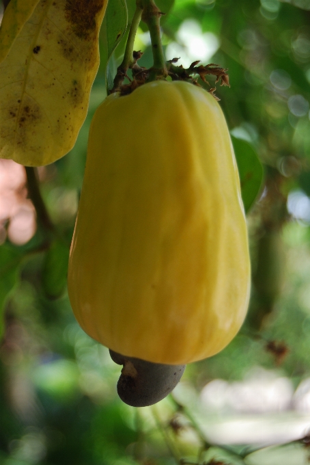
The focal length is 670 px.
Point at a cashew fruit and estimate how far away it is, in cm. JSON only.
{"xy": [160, 228], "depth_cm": 21.4}
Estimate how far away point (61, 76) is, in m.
0.254
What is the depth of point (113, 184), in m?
0.222
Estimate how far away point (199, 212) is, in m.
0.218
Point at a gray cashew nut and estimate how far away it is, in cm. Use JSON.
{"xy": [145, 380], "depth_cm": 23.1}
